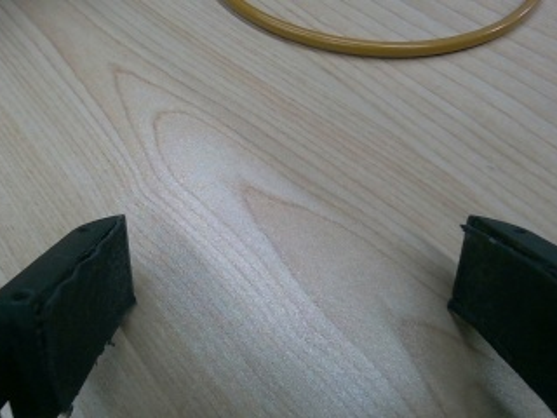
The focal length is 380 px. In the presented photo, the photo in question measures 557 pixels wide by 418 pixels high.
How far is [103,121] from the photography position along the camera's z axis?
132 millimetres

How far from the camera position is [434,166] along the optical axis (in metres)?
0.129

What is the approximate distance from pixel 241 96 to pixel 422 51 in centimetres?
7.5

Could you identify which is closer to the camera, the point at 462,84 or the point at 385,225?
the point at 385,225

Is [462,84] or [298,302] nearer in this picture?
[298,302]

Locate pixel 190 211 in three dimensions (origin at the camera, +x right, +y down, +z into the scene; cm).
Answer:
(-2.7, 0.1, 11.6)

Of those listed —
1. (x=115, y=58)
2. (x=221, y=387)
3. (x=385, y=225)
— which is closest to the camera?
(x=221, y=387)

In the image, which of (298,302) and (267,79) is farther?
(267,79)

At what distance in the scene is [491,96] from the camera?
0.478 ft

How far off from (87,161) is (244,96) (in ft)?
0.196

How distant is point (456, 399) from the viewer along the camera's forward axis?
3.76 inches

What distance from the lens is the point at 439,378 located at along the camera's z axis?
98 millimetres

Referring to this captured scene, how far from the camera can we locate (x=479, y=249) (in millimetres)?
82

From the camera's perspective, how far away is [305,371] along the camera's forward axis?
9.6 cm

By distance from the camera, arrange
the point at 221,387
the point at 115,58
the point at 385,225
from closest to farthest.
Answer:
the point at 221,387, the point at 385,225, the point at 115,58

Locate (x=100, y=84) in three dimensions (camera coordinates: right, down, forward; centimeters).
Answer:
(-6.8, -4.8, 14.0)

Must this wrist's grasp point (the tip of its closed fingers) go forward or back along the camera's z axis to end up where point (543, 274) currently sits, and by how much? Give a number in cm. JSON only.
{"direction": "back", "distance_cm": 4.6}

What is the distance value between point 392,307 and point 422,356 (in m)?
0.014

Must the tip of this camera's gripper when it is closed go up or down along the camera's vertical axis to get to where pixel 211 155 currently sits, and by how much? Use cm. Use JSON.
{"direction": "up", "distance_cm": 2.4}

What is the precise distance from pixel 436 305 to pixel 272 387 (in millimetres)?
50

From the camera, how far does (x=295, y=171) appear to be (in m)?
0.125

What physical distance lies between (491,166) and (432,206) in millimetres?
28

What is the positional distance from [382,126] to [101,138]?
0.099m

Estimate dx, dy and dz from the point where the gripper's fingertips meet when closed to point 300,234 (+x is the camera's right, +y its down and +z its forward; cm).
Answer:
(0.4, 0.1, 0.2)

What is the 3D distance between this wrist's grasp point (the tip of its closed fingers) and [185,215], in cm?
3.2

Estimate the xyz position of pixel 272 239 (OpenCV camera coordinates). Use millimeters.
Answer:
(-2, 9, 113)

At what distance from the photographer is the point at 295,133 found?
0.436 ft
